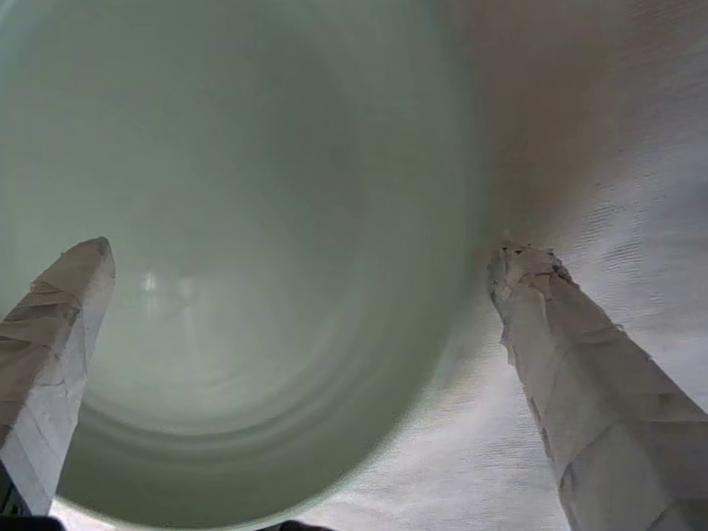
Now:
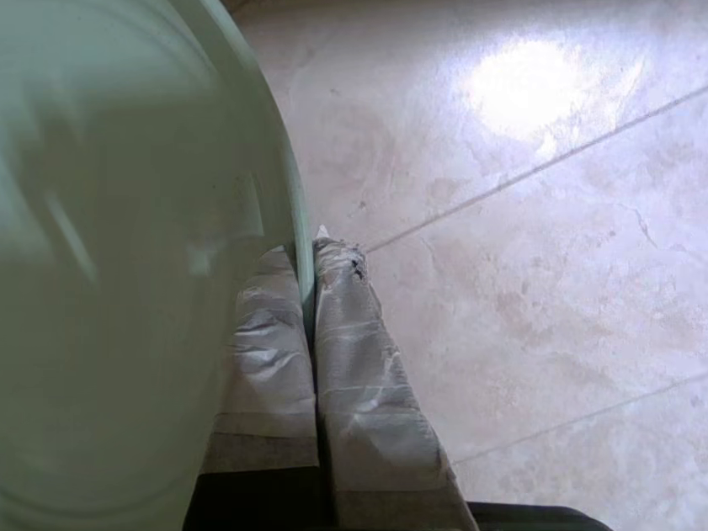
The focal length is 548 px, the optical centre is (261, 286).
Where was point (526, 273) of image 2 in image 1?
out of view
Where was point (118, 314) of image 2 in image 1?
out of view
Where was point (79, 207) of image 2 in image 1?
out of view
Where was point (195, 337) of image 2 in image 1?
out of view
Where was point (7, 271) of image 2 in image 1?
out of view
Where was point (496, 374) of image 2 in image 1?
out of view
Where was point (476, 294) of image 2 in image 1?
out of view
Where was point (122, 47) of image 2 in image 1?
out of view
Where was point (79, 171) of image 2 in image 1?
out of view
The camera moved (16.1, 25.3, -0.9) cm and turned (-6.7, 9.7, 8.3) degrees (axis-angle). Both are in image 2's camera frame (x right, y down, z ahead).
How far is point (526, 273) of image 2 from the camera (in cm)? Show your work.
In image 1: out of view, so can't triangulate
Depth by eye ~ 66.9 cm
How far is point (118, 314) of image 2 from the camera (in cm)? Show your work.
In image 1: out of view, so can't triangulate
Depth by eye ~ 16.9 cm
